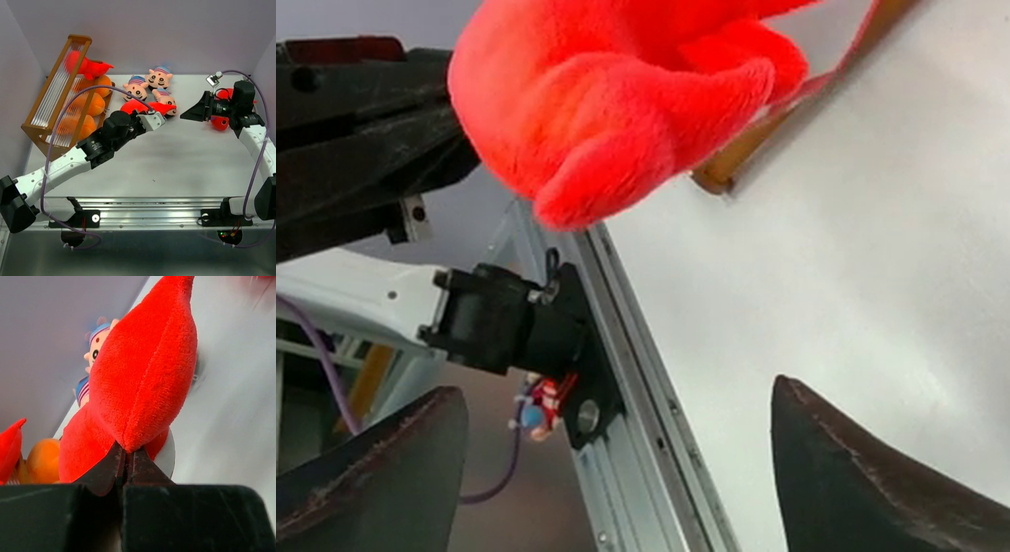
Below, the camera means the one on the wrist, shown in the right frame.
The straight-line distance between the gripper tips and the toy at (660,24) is 9.1 cm.
